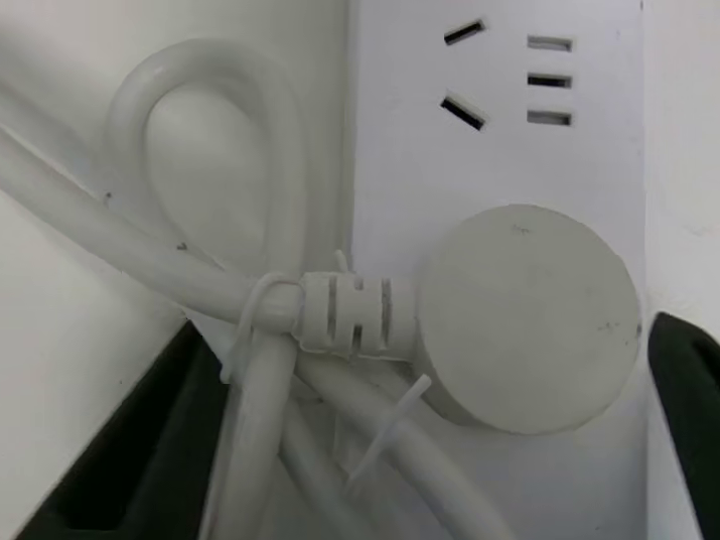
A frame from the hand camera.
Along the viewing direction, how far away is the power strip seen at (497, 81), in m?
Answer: 0.103 m.
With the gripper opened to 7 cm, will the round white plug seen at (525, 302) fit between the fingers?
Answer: Yes.
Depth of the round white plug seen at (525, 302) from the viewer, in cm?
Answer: 8.8 cm.
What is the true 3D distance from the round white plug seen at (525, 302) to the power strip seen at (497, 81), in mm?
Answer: 40 mm.
